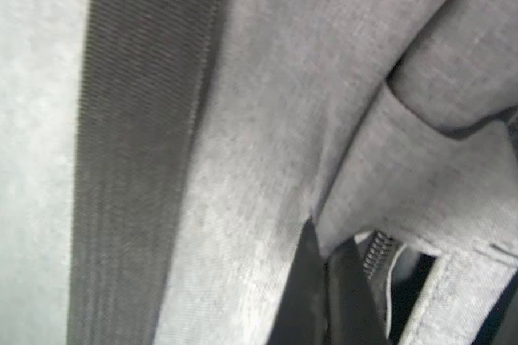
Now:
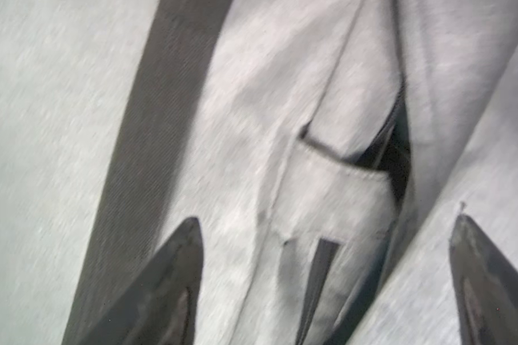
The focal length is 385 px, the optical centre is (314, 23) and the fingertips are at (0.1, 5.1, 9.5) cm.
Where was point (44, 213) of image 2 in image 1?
[14, 167]
